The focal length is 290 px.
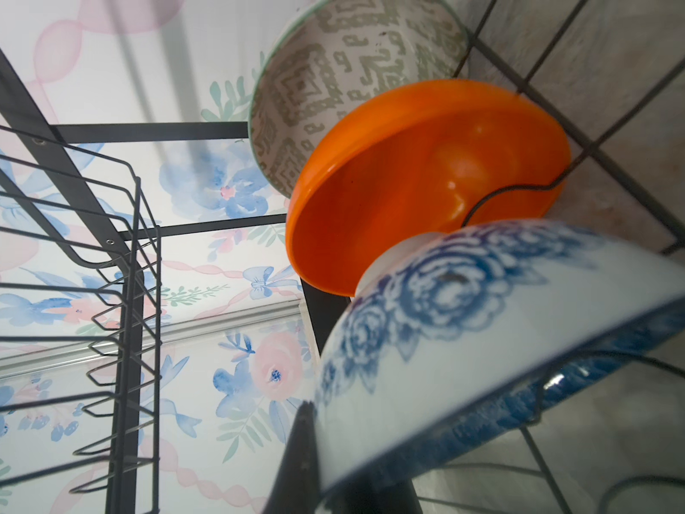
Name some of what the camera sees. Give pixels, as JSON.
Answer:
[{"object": "blue-floral bowl", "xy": [466, 334]}]

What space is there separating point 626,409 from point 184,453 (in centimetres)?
67.3

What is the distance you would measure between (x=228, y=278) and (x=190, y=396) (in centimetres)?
26.7

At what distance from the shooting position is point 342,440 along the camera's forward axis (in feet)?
0.21

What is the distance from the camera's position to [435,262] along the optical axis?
0.254ft

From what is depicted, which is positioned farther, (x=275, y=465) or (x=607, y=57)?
(x=275, y=465)

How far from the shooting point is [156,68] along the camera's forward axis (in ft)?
0.79

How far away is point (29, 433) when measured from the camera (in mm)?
495

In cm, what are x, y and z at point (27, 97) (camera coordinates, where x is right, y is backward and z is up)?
(-16.6, -13.9, 7.9)

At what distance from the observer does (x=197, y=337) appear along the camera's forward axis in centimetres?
65.6

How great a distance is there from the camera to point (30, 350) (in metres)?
0.53

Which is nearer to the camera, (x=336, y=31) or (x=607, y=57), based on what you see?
(x=607, y=57)

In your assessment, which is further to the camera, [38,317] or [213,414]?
[213,414]

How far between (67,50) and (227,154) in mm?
150

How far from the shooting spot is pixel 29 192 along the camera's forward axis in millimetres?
291

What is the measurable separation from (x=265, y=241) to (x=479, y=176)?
411 millimetres

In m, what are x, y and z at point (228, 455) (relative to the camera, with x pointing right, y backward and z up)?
(-0.231, -0.562, -0.374)

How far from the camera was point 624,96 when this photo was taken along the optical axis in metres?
0.11
